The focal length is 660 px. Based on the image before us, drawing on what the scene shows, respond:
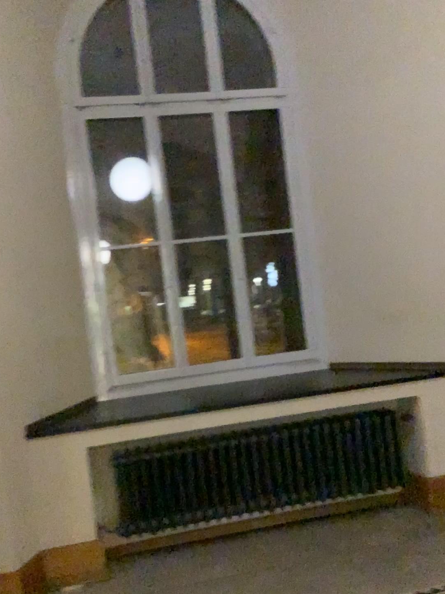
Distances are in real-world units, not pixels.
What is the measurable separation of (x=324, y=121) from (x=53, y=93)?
6.60 feet

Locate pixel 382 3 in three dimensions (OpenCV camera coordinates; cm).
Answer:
(109, -200, 463)

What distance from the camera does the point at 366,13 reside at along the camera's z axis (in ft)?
15.5

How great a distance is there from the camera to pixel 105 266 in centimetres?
494

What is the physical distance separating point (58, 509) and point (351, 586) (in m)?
1.67

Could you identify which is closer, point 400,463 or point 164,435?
point 164,435

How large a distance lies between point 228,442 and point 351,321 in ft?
5.00

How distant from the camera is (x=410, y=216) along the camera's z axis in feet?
15.0

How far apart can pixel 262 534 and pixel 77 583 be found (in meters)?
1.19

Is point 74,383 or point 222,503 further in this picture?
point 74,383

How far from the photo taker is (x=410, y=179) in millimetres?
4552

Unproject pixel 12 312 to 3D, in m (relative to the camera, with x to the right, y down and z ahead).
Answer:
(-1.21, 0.09, 3.77)

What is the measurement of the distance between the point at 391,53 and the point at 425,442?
2623 mm

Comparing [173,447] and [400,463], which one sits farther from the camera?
[400,463]

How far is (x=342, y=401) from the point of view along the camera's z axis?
13.8ft

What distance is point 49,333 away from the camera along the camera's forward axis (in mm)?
4246

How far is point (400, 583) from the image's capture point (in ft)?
10.7

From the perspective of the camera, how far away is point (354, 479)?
169 inches

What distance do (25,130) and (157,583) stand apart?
288 centimetres

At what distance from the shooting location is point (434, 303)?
4.49 m

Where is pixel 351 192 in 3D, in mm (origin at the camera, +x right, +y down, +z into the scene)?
(950, -770, 4934)
